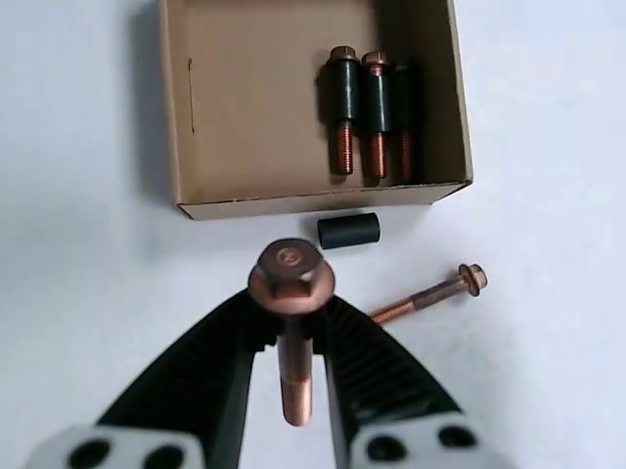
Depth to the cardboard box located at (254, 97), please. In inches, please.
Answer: Its depth is about 11.6 inches.
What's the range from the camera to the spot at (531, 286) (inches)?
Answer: 11.5 inches or so.
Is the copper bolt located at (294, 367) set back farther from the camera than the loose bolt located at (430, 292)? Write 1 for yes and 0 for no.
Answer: 0
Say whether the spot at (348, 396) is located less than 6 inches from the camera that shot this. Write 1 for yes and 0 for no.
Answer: 1
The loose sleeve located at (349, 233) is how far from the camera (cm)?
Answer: Maybe 26.9 centimeters.
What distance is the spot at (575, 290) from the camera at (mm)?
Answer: Maybe 295 millimeters.
